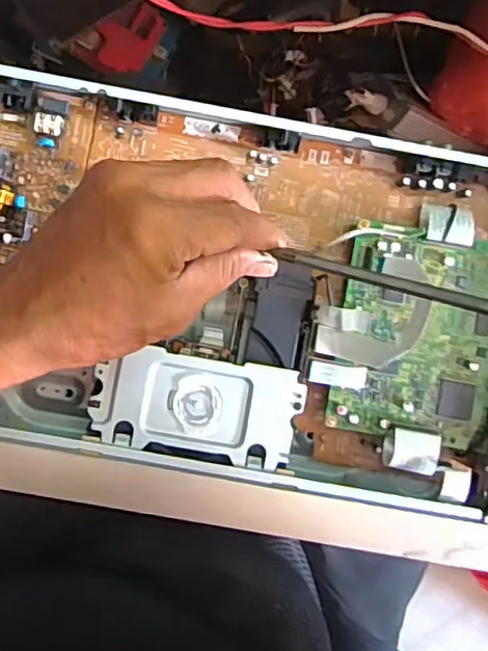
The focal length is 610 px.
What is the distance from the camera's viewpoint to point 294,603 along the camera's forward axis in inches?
16.35

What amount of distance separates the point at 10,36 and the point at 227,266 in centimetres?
69.2

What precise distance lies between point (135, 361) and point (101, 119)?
17.1cm

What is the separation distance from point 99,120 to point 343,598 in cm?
38.0

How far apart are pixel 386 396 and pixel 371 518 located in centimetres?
8.0

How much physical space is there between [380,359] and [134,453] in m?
0.172

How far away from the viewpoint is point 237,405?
0.410 meters

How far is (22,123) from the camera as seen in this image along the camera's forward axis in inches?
15.61

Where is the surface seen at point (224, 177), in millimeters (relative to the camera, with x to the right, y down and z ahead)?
(-9, -70, 279)

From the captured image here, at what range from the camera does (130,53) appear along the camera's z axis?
703 millimetres

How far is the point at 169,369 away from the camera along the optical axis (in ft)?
1.320

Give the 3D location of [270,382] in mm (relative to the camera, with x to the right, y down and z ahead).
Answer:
(16, 36, 411)

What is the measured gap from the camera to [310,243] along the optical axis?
436mm

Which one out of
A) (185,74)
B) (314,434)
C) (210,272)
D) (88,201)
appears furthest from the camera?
(185,74)

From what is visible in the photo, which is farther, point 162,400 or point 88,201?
point 162,400

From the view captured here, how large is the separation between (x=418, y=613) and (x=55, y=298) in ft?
3.304

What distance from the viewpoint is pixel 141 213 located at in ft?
0.790

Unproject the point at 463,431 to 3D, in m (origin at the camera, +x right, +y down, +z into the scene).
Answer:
(0.149, 0.070, 0.452)

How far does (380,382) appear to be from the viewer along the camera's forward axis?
44.0 centimetres

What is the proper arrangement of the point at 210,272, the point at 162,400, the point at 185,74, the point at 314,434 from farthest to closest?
the point at 185,74 > the point at 314,434 > the point at 162,400 > the point at 210,272

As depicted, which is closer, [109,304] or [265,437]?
[109,304]

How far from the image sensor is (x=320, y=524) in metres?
0.427

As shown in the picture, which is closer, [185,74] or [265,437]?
[265,437]
